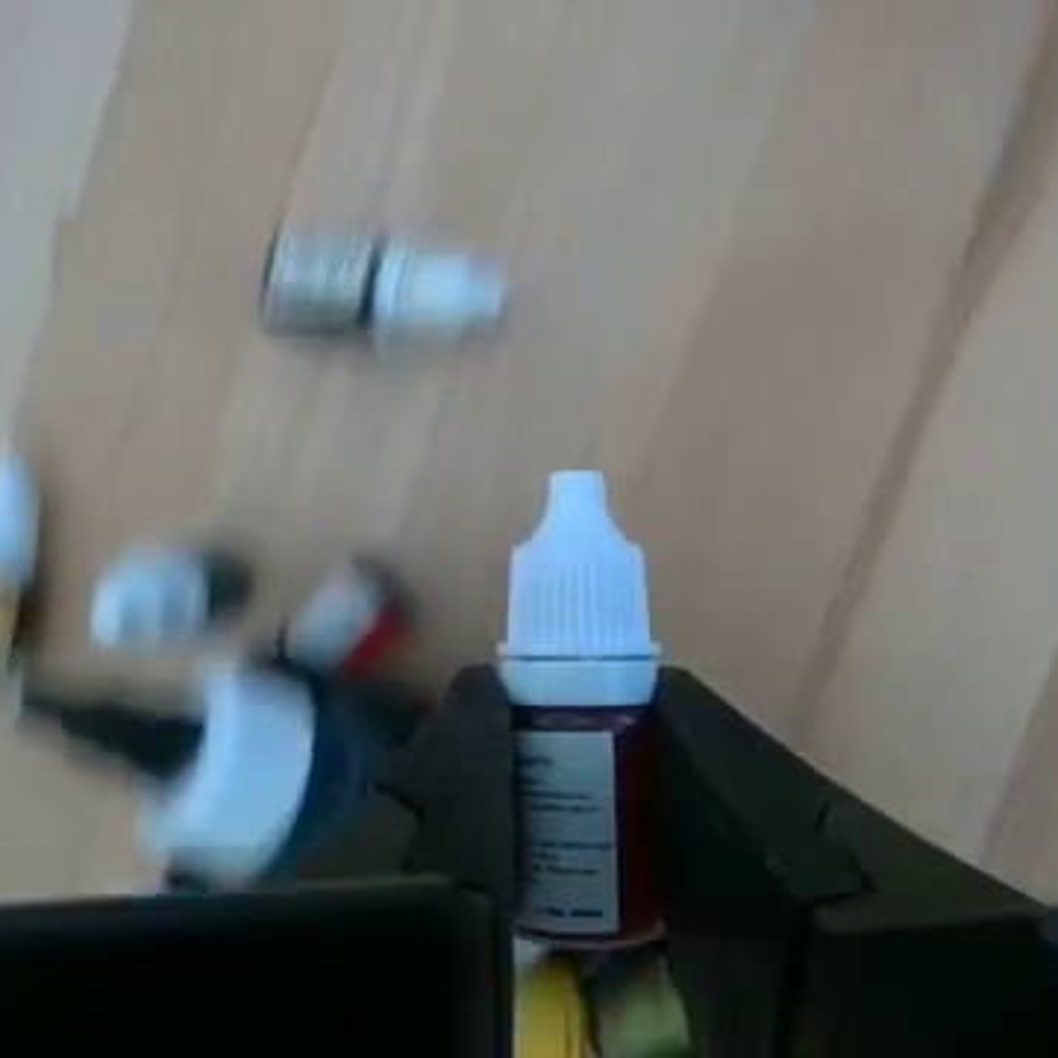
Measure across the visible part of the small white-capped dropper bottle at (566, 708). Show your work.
Real size ≈ 1.3 cm
Opposite edges: (516, 709), (651, 707)
Apparent size = sqrt((651 - 516)^2 + (709 - 707)^2) = 135 px
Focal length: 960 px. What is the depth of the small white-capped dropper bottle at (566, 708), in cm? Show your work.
Depth = focal length * real size / apparent size = 960 * 1.3 / 135 = 9.2 cm
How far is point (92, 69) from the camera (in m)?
0.201
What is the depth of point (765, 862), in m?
0.064
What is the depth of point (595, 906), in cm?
8.6
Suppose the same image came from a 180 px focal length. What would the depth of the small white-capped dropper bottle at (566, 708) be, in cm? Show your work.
Depth = focal length * real size / apparent size = 180 * 1.3 / 135 = 1.7 cm
